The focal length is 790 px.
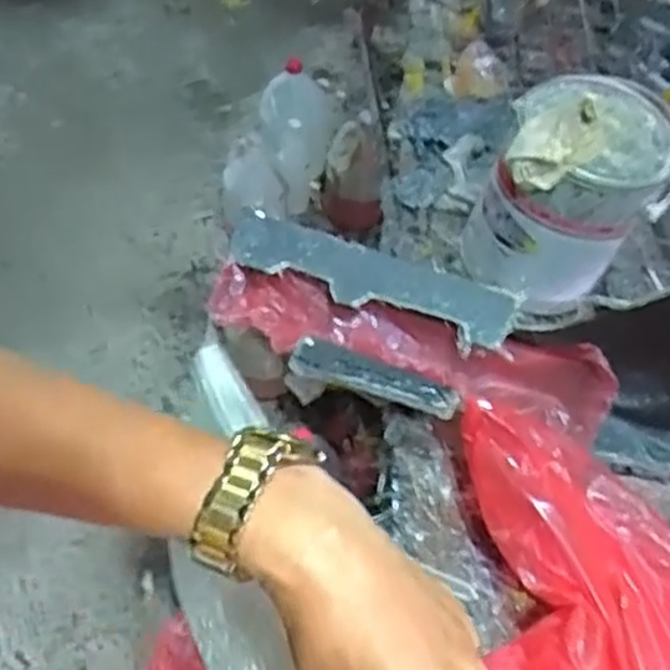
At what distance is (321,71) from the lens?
2144 mm

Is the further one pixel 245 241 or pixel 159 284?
pixel 159 284

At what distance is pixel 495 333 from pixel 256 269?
0.25 meters

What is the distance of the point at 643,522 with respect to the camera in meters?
0.70

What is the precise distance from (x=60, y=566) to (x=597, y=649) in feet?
3.44

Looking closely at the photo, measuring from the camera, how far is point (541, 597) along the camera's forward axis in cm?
65.8

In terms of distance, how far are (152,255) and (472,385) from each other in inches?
47.26

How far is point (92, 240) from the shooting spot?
1880 millimetres

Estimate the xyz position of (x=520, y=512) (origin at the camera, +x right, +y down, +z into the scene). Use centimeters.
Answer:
(16.0, 15.3, 69.0)

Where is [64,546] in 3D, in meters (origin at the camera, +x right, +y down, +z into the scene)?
(-0.482, 0.375, 1.402)

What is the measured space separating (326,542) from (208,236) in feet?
5.19

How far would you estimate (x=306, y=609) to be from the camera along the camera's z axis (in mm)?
291

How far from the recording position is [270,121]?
174.3 centimetres

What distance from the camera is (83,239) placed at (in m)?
1.93

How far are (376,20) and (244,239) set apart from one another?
5.152 ft

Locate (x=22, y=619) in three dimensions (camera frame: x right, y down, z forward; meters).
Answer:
(-0.536, 0.489, 1.357)

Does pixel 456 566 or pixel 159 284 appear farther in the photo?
pixel 159 284

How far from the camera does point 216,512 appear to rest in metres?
0.30

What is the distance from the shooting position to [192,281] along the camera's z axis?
176.0 centimetres

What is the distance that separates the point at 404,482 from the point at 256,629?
345 mm

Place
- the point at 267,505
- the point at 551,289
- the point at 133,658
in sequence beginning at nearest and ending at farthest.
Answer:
the point at 267,505 < the point at 551,289 < the point at 133,658

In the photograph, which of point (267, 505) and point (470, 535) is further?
point (470, 535)

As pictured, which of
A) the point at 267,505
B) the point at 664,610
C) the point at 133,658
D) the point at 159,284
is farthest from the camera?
the point at 159,284
